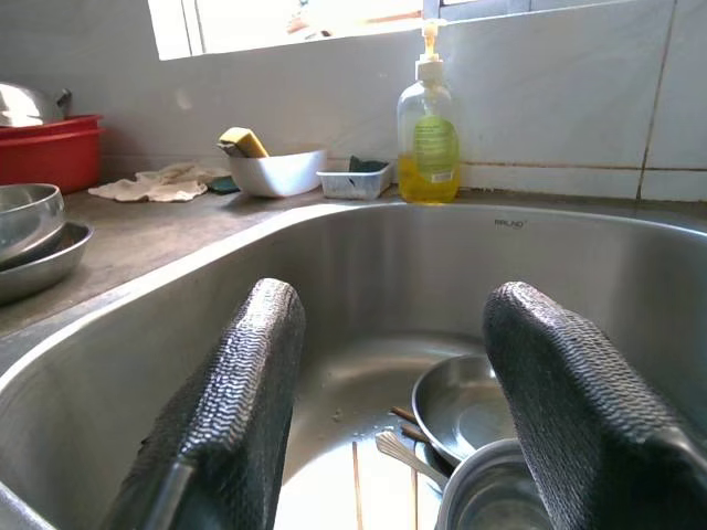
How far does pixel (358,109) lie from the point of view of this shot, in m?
0.589 m.
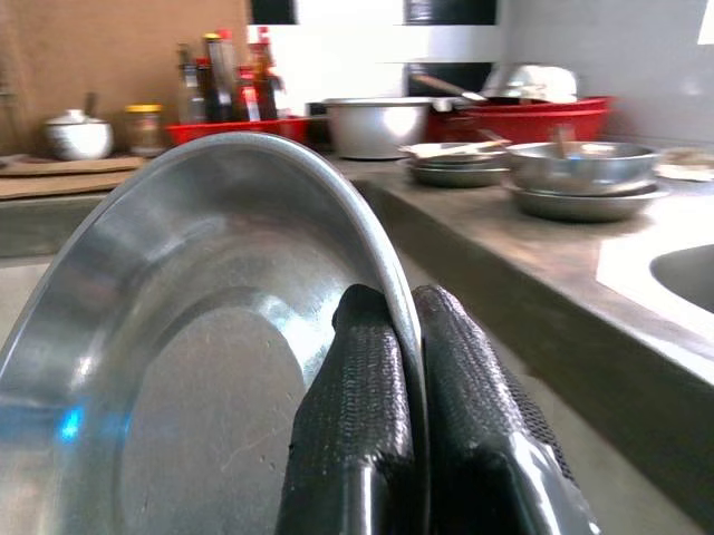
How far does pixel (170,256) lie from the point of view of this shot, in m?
0.171 m.
